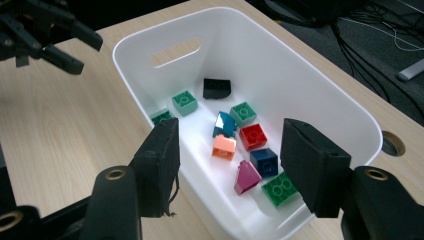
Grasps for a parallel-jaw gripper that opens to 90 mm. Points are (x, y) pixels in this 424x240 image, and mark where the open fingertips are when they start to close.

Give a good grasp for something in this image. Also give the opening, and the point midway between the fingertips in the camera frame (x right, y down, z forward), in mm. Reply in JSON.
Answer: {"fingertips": [[205, 147], [241, 154]], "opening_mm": 56, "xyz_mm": [18, 47, 328]}

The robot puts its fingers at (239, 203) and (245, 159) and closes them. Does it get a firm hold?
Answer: No

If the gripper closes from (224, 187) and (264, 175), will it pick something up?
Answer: Yes

